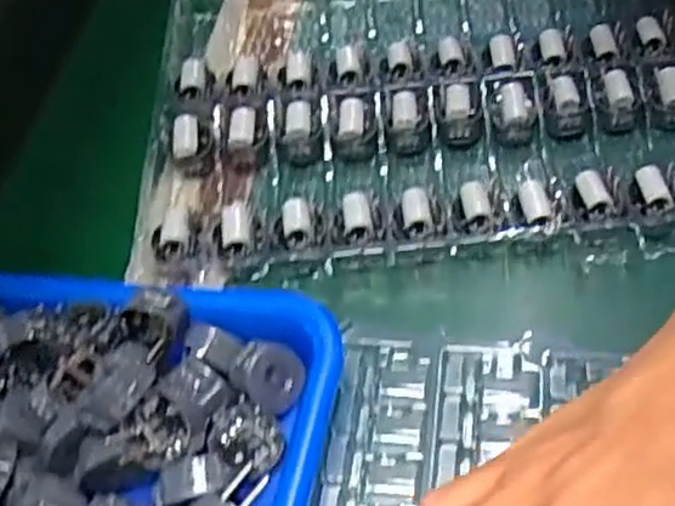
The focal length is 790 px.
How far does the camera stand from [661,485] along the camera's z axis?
0.206 m

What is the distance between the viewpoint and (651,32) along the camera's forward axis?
40.5 centimetres

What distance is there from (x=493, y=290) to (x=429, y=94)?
11.1 cm

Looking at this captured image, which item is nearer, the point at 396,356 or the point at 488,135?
the point at 396,356

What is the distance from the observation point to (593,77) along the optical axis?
0.401 metres

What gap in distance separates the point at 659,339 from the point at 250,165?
0.755ft

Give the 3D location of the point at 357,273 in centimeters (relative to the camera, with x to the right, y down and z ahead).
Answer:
(1.0, 0.9, 37.3)

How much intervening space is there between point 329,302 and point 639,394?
164 millimetres

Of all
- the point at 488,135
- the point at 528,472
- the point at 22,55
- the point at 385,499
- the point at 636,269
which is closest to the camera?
the point at 528,472

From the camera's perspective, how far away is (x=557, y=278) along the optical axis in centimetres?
36.3

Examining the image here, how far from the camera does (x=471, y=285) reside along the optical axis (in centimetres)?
36.9

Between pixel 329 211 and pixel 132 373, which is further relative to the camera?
pixel 329 211

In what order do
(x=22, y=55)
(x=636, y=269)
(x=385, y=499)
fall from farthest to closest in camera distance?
(x=22, y=55) > (x=636, y=269) > (x=385, y=499)

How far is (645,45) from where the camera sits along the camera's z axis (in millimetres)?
410

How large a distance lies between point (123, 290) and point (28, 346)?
44 mm

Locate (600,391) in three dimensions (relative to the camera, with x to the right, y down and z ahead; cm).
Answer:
(8.5, 4.5, 24.8)

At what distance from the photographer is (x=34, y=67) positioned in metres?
1.180

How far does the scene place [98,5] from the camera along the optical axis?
1060mm

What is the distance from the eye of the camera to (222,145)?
411 millimetres

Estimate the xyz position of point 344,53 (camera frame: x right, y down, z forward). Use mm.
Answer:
(5, -107, 425)

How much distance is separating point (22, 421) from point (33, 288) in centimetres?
6.6

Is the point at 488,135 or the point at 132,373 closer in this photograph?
the point at 132,373

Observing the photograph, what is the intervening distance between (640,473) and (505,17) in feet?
1.058
